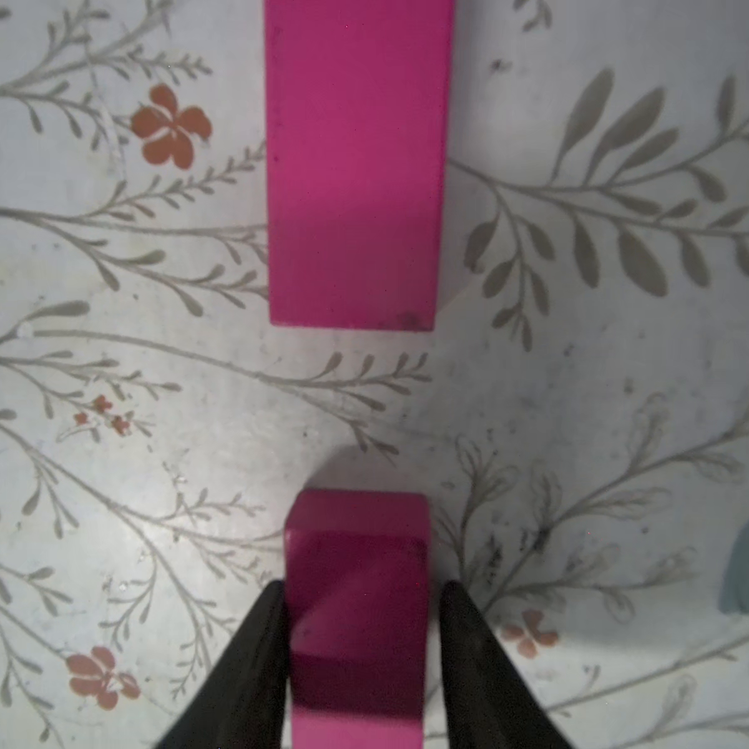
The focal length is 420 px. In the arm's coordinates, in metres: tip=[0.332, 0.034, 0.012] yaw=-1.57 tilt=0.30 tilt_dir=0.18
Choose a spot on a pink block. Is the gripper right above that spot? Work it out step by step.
Pink block: at (355, 55)
Where the gripper would land: (370, 607)
Error right in the picture ≈ -0.002 m
Error up in the picture ≈ 0.098 m
Picture right, in the arm's axes = (cos(yaw), sin(yaw)) = (cos(-1.57), sin(-1.57)) = (0.001, -1.000)
Picture up, in the arm's axes = (-sin(yaw), cos(yaw)) = (1.000, 0.001)
Move = error right × picture right + error up × picture up = -0.002 × (0.001, -1.000) + 0.098 × (1.000, 0.001) = (0.098, 0.002) m
New position = tip + move = (0.332, 0.034) + (0.098, 0.002) = (0.430, 0.036) m
Distance to move = √(0.098² + 0.002²) = 0.098 m
Lined up (within 0.02 m)? 0.098 ≥ 0.02, so no
